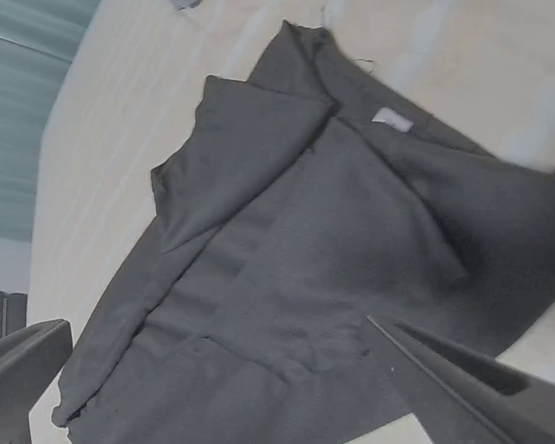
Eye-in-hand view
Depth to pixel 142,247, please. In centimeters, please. Roughly 31.9 centimeters
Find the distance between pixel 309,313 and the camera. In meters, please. Roughly 0.176 meters
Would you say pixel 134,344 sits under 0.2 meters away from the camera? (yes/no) No
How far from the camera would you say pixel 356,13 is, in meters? Roughly 0.185 meters
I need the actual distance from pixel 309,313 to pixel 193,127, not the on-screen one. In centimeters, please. Roughly 20.9 centimeters
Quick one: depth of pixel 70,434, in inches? Roughly 15.3 inches
